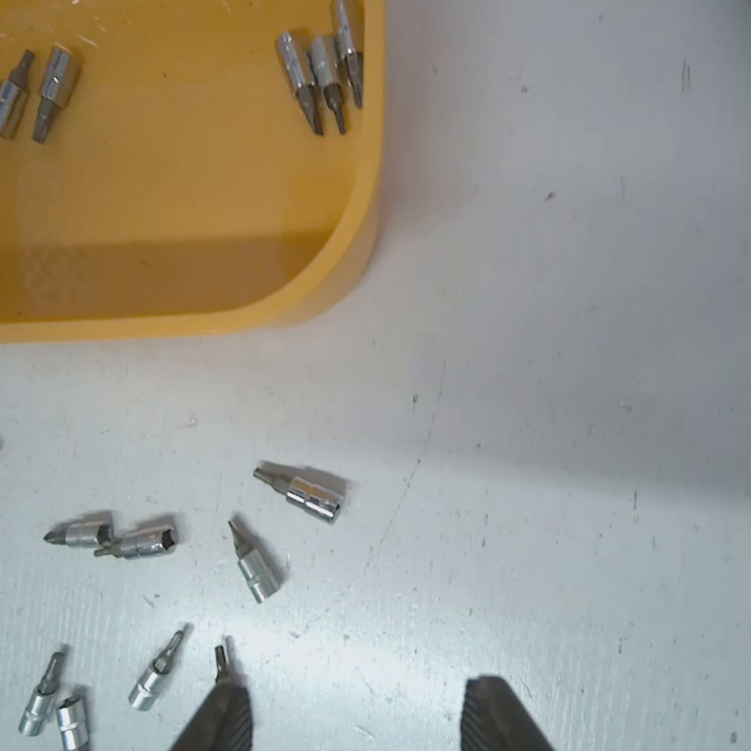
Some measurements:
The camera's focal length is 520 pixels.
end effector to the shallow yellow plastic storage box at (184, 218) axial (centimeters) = 16.6
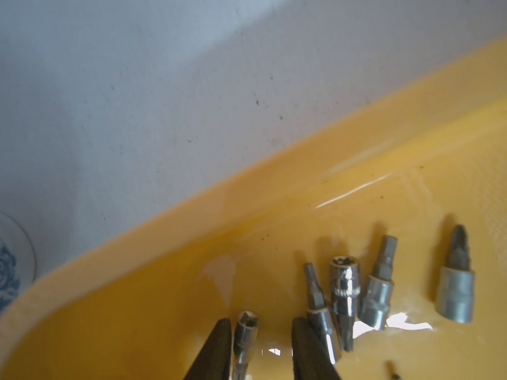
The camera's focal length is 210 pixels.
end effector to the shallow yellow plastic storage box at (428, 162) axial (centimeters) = 1.8
